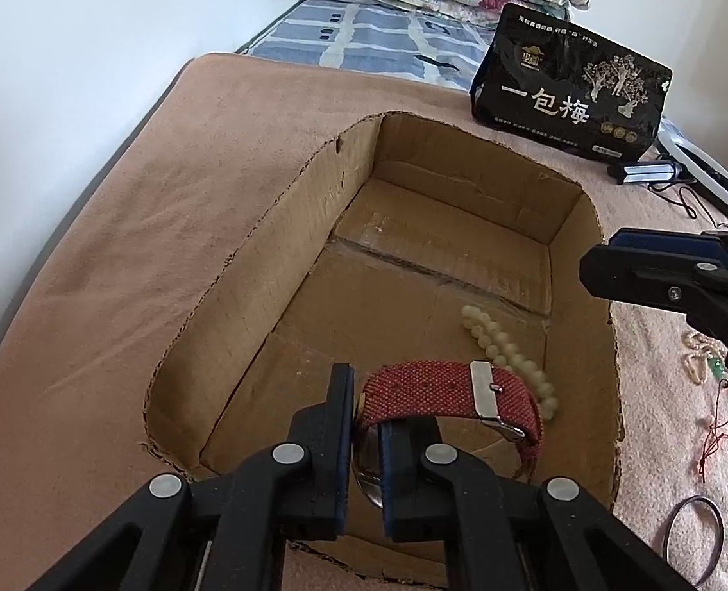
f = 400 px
(1) Straight-line distance, the red woven-strap wristwatch at 451,398 to the open brown cardboard box at 258,231 in centimeters? No need to be exact. Tell me briefly.
Solution: Somewhere around 12 cm.
(2) How far from the camera would you say the black printed snack bag at 569,90 is in centimeters? No need to be exact. Tell me briefly.
Solution: About 36 cm from the camera.
(3) From the camera, how far is the pink-beige blanket at 91,283 in centimeters? No need to be exact. Tell me briefly.
Solution: Looks like 21 cm.
(4) Depth-wise, which is further back, the open brown cardboard box at 258,231 or the red woven-strap wristwatch at 451,398? Answer in a sentence.
Solution: It's the open brown cardboard box.
(5) Would pixel 346,338 be more than 15 cm from the camera in this shot? Write 1 for yes and 0 for no.
Solution: 1
(6) I need to know which of pixel 474,356 and pixel 110,67 is farther from the camera. Tell me briefly.
Solution: Pixel 110,67, I'd say.
(7) Find the distance between pixel 75,279 and the camera. Give it in centimeters. No need to be exact. Answer in a sentence.
Solution: It's roughly 21 cm from the lens.
(8) What is the Euclidean distance between pixel 510,343 and the pink-beige blanket at 91,283 in centimeters? No need to be exact. Answer in a sentence.
Solution: The distance is about 26 cm.
